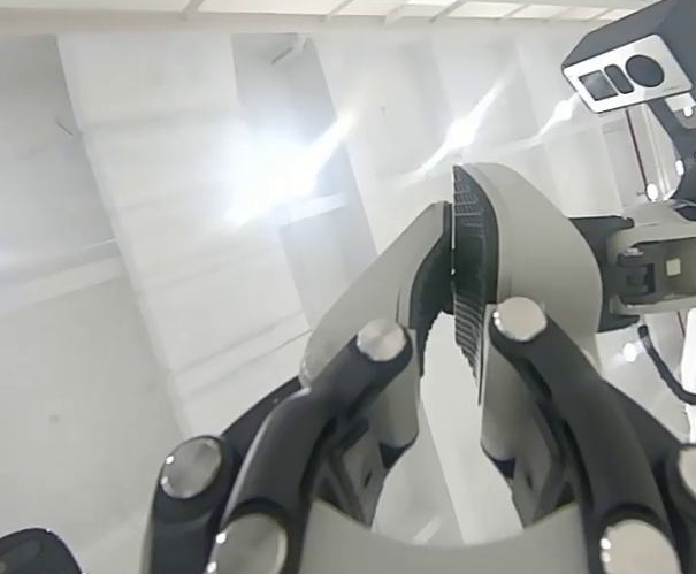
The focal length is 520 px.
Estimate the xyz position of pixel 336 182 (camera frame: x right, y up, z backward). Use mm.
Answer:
(-87, 1205, -5740)

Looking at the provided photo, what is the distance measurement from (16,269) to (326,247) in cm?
261.2

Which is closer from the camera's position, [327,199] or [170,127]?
[170,127]

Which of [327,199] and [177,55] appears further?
[327,199]

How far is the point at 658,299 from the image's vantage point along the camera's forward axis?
20.6cm

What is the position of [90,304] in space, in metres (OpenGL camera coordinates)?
(-2.111, -0.067, -4.977)

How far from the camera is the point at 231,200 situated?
5.351 meters

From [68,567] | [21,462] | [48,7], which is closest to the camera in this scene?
[68,567]

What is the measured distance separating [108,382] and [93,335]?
43.5cm

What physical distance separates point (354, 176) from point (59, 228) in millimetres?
2703

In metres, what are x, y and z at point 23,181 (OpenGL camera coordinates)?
(-2.601, 0.946, -4.752)

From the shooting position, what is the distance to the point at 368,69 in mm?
5635

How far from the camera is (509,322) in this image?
84 millimetres

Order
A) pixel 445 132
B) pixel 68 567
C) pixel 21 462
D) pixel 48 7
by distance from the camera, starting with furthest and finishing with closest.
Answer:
pixel 445 132, pixel 21 462, pixel 48 7, pixel 68 567

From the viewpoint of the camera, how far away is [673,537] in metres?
0.065

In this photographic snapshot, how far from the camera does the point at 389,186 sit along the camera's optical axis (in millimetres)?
5854

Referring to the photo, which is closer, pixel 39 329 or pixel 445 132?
pixel 39 329

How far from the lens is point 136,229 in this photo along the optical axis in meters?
4.995

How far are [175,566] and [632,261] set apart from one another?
0.626 feet

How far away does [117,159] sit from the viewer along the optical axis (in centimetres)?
482.7

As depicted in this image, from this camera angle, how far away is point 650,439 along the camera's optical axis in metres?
0.073

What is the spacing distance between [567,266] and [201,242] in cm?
540.2

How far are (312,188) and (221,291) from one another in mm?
1404
